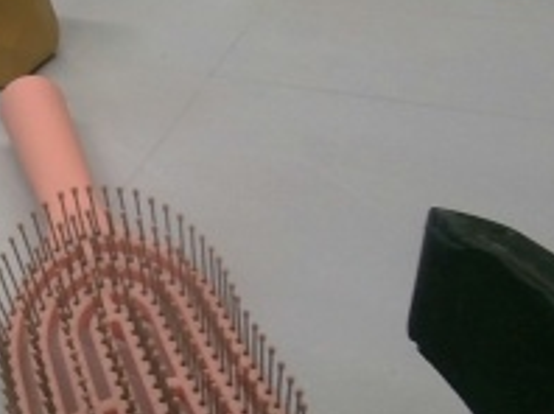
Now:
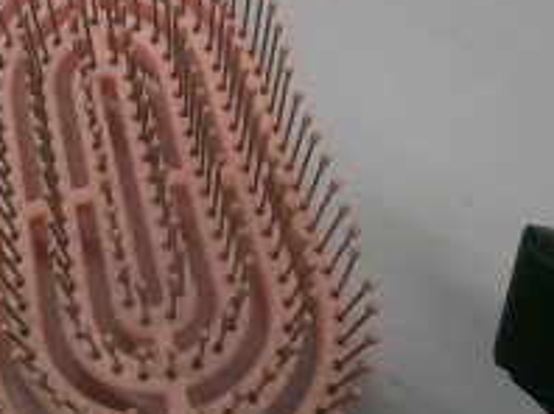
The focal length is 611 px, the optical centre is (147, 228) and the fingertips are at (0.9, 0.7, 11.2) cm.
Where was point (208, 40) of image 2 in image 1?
[181, 288]
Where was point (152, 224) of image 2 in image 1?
out of view
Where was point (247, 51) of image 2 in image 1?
[209, 291]
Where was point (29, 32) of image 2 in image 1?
[56, 298]
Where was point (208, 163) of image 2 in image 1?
[194, 369]
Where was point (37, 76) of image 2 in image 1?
[65, 326]
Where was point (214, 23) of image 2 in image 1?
[183, 276]
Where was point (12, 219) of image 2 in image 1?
out of view
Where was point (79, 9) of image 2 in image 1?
[91, 278]
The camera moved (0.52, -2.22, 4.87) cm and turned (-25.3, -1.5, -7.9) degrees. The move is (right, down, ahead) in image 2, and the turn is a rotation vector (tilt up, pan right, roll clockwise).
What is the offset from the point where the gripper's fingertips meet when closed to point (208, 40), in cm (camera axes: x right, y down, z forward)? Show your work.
Same point in image 1: (181, 288)
Lens distortion: small
With the camera's turn undone = (181, 288) rotated by (25.3, 1.5, 7.9) degrees = (210, 16)
Parallax in y = 16 - 40 = -24 px
Pixels from centre = 16 - 228 = -212 px
Depth = (focal length * move down - pixels from centre * move ahead) / parallax = (611 * (-2.22) - (-212) * 4.87) / (-24) = (-1356.42 - (-1032.44)) / (-24) = -323.98 / (-24) = 13.5 cm
Right of the camera = (x - centre x) * depth / focal length = (208 - 147) * 13.5 / 611 = 1.3 cm
Down from the camera = (y - centre y) * depth / focal length = (40 - 228) * 13.5 / 611 = -4.2 cm
Offset = (right, down, depth) - fingertips = (1.3, -4.2, 13.5) - (0.9, 0.7, 11.2) = (0.4, -4.9, 2.3) cm
Between the fingers? no
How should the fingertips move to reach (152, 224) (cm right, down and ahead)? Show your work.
Same point in image 1: out of view, so can't triangulate
Estimated depth ≈ 11.5 cm
Right of the camera = (x - centre x) * depth / focal length = (152 - 147) * 11.5 / 611 = 0.1 cm
Down from the camera = (y - centre y) * depth / focal length = (224 - 228) * 11.5 / 611 = -0.1 cm
Offset = (right, down, depth) - fingertips = (0.1, -0.1, 11.5) - (0.9, 0.7, 11.2) = (-0.8, -0.8, 0.3) cm
Between the fingers? yes
